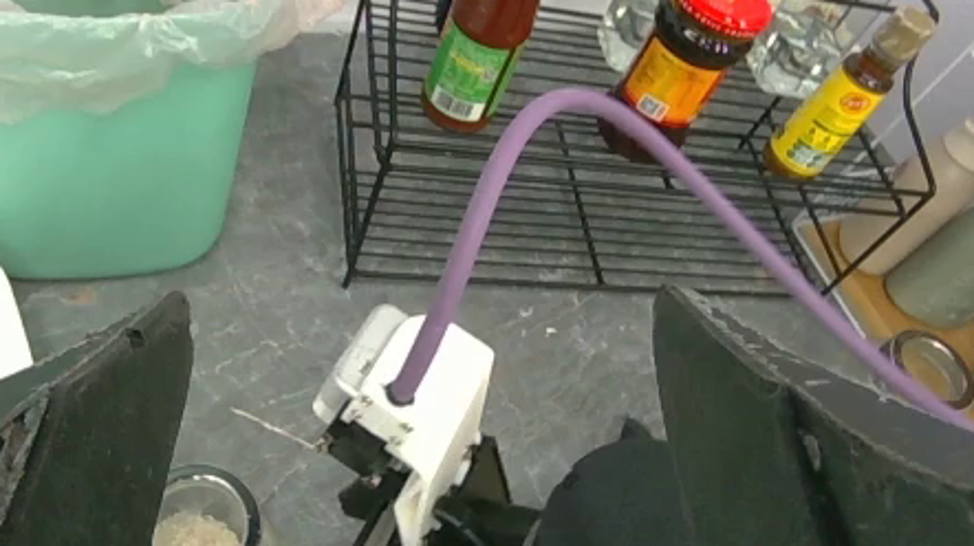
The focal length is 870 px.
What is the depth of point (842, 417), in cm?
8.8
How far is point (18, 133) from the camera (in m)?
0.468
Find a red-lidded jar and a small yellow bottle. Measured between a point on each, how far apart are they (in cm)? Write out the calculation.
Red-lidded jar: pixel (710, 16), depth ≈ 52.4 cm
Small yellow bottle: pixel (847, 97), depth ≈ 59.1 cm
Difference in the image plane ≈ 12.3 cm
Depth difference = 59.1 - 52.4 = 6.7 cm
Total distance = sqrt(difference in the image plane^2 + depth difference^2) = sqrt(12.3^2 + 6.7^2) = 14.0 cm
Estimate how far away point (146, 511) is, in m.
0.125
